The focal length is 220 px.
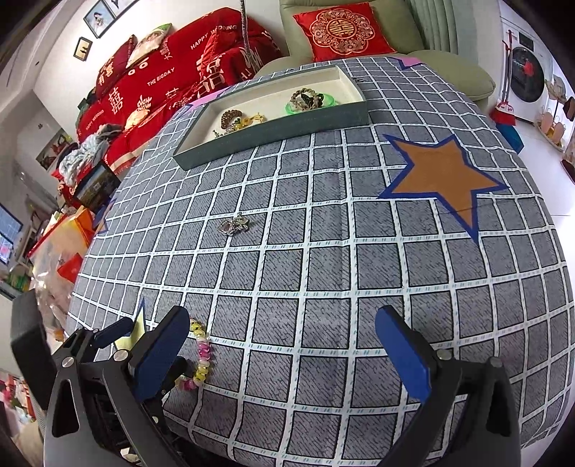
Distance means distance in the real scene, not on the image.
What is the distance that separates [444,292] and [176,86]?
1876 millimetres

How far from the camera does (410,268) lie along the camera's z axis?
0.141 meters

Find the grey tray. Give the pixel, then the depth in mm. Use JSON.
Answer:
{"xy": [252, 144], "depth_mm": 272}

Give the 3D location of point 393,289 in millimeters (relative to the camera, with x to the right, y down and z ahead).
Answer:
(79, 31, 139)

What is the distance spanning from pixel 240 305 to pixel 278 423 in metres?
0.098

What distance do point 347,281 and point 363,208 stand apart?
66 millimetres

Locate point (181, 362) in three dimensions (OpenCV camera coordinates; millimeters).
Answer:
(-83, 97, 152)

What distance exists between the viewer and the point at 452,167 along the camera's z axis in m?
0.167

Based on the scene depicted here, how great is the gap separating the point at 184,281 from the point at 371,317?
0.565 ft

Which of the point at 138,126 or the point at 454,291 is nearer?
the point at 454,291

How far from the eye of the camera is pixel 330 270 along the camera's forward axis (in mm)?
162

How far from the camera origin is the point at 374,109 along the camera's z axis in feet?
0.817

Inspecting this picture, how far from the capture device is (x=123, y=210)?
0.337 metres

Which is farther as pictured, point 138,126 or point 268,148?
point 138,126

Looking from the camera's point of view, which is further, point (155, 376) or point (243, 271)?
point (243, 271)

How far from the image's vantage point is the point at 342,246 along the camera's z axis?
0.169m

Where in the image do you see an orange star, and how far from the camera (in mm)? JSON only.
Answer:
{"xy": [442, 180], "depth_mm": 165}

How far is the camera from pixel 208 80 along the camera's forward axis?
0.761 meters

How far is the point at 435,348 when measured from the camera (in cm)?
10.8
